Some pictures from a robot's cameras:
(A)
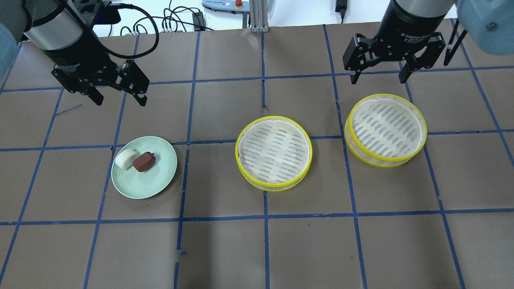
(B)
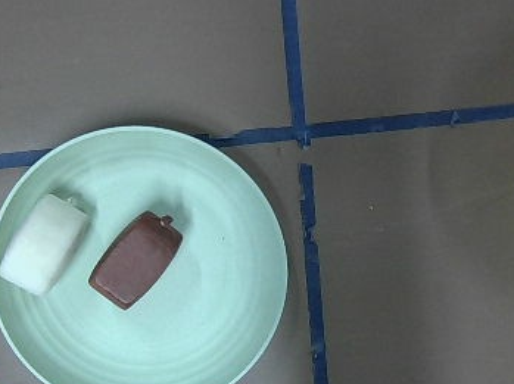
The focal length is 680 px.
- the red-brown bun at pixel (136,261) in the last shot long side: 67 mm
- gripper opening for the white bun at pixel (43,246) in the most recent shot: 38 mm
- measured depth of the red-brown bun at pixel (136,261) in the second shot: 438 mm
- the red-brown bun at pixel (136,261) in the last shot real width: 38 mm
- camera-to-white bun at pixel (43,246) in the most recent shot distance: 439 mm
